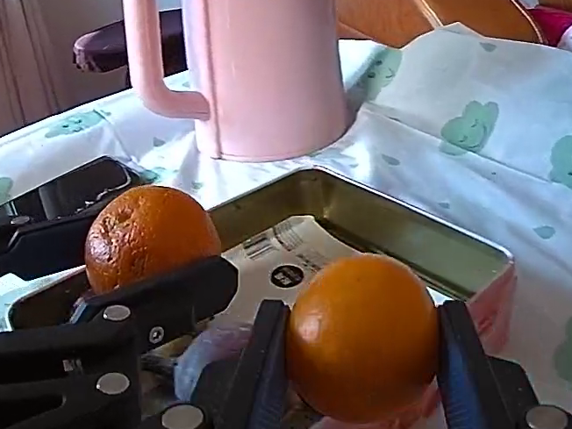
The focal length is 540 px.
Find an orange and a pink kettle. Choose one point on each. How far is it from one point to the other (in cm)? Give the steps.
Orange: at (363, 326), depth: about 10.2 cm
Pink kettle: at (266, 97), depth: about 42.2 cm
Offset in the image plane: about 11.9 cm
Depth offset = 42.2 - 10.2 = 32.0 cm
Total distance = sqrt(offset in the image plane^2 + depth offset^2) = sqrt(11.9^2 + 32.0^2) = 34.1 cm
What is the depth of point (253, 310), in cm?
27.7
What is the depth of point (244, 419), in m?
0.07
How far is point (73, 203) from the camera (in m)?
0.37
